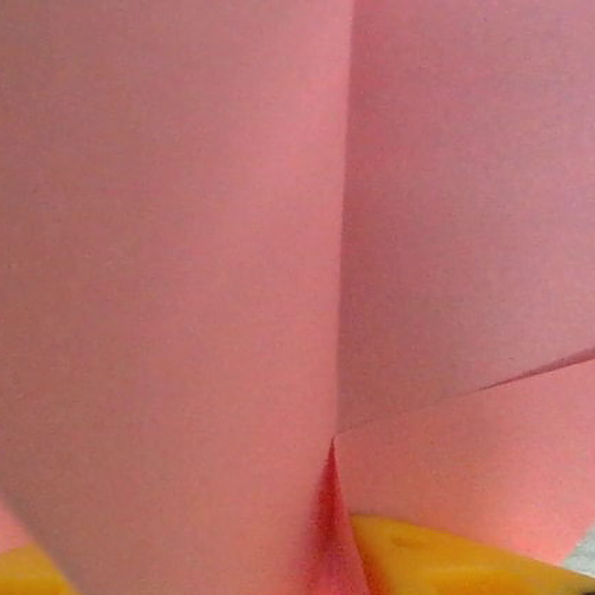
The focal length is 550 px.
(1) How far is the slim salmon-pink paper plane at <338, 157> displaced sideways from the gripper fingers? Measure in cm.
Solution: Should be 1.1 cm right.
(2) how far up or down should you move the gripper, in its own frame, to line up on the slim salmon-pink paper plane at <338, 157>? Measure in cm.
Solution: 6.2 cm up in the tool frame.
